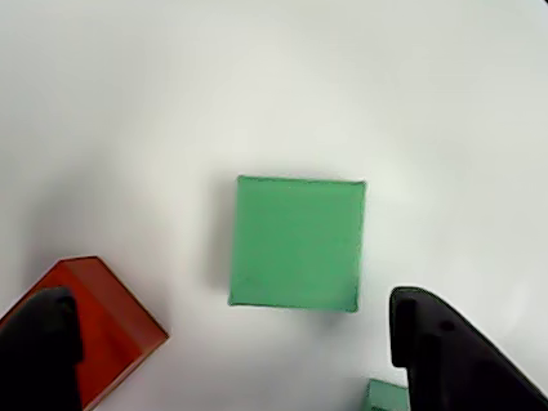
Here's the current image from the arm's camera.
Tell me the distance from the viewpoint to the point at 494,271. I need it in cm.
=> About 12.8 cm.
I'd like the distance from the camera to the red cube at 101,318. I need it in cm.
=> About 11.2 cm.
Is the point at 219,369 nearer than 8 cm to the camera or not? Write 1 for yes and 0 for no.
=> 0
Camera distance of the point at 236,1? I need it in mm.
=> About 123 mm.
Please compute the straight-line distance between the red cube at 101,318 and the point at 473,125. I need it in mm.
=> About 74 mm.
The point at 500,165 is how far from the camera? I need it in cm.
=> About 12.6 cm.
